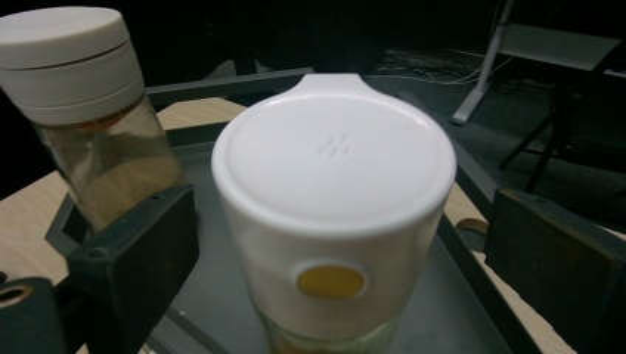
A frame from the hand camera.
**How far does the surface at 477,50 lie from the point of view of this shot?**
It's roughly 2.48 m from the lens.

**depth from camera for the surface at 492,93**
It's 2.25 m away.

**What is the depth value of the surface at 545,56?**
About 1.97 m from the camera.

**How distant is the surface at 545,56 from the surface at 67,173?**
They're about 2.51 m apart.

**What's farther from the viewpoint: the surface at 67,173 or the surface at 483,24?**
The more distant is the surface at 483,24.

